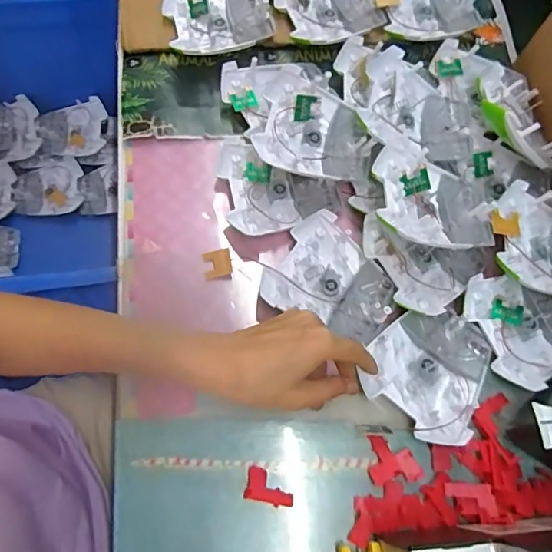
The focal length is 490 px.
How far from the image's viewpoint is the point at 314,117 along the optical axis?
0.46 metres

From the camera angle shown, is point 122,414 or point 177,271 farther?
point 177,271

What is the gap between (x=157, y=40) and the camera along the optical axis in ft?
1.71

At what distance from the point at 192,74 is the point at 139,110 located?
0.07m

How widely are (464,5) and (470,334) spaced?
37.1cm

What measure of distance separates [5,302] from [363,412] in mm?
294

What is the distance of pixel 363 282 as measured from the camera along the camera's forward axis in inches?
17.28

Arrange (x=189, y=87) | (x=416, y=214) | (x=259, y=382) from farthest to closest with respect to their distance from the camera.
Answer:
(x=189, y=87)
(x=416, y=214)
(x=259, y=382)

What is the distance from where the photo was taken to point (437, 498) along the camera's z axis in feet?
1.22

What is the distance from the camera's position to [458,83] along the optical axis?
1.691 feet

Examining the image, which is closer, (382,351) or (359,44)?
(382,351)

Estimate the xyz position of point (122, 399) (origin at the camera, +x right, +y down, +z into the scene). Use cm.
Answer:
(-12.2, 9.9, 39.2)

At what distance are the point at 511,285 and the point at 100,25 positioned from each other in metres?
0.62

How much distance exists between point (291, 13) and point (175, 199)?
250mm

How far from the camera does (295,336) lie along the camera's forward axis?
1.105ft

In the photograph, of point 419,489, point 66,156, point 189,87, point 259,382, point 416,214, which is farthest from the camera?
point 66,156

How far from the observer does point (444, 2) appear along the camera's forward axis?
560 millimetres

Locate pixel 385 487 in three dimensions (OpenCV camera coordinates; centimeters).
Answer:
(8.3, 16.2, 37.9)

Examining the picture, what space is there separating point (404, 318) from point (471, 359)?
0.06 m

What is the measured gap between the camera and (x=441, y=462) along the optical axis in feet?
1.27

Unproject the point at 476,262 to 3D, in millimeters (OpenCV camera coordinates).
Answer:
(182, -13, 453)

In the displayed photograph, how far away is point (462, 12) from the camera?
550mm

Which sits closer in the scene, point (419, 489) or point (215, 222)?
point (419, 489)
